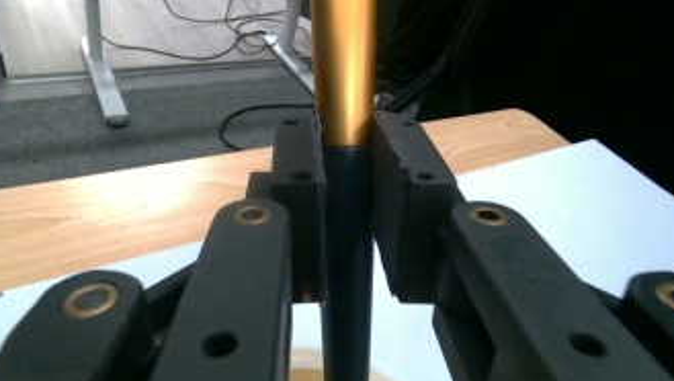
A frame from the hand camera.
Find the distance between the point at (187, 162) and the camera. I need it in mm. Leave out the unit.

362

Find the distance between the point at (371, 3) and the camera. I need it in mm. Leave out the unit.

98

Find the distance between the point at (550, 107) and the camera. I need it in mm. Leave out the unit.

1382

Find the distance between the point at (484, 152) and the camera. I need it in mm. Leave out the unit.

498

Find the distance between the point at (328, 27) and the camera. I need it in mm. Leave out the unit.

98

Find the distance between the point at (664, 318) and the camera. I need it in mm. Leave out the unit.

62

